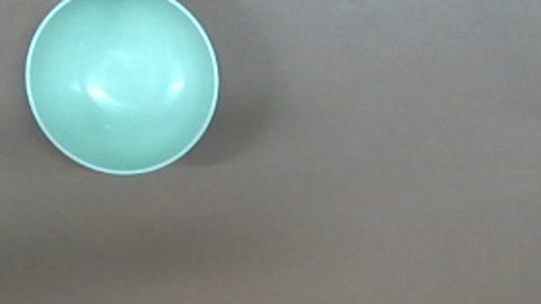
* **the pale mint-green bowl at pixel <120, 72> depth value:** 57.3 cm
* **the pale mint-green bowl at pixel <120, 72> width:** 14.1 cm
